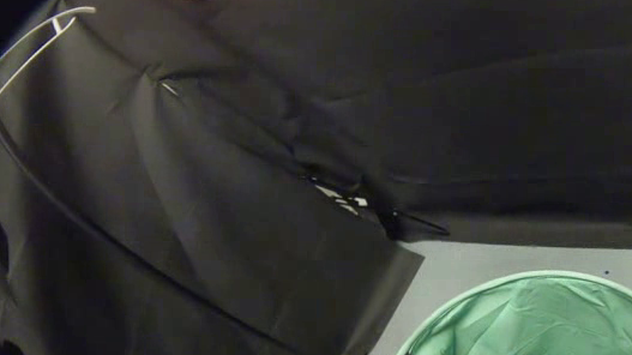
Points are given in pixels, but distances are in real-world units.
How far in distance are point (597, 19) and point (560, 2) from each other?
2.42 inches

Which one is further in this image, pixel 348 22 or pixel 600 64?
pixel 348 22

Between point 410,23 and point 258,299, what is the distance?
807 millimetres

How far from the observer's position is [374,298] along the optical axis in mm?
1081

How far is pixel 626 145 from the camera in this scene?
523 mm

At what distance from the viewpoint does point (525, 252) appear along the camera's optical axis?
0.845 metres

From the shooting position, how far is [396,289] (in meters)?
1.092

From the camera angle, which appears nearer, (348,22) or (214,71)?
(348,22)

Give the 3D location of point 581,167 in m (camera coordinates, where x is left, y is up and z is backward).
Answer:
(-0.492, 0.047, -0.613)

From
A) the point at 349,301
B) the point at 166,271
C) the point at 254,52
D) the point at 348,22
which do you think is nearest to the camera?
the point at 348,22

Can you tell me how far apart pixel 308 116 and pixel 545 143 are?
1.667 ft

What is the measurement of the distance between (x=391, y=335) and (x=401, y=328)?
0.039 metres

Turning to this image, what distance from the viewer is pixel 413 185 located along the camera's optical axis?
2.953ft

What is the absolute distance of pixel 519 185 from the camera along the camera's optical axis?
73.2cm

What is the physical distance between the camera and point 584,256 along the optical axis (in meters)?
0.725

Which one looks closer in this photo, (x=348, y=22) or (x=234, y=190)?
(x=348, y=22)

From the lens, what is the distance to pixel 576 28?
447 mm

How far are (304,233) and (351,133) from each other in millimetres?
340

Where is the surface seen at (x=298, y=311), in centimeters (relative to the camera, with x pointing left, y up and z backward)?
(6.6, -40.3, -101.9)

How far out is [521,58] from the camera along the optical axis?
530mm

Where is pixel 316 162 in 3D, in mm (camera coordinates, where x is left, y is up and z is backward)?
(1, 43, -1010)

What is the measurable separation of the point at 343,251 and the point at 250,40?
2.214 feet

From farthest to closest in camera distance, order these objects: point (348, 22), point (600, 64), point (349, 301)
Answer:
1. point (349, 301)
2. point (348, 22)
3. point (600, 64)
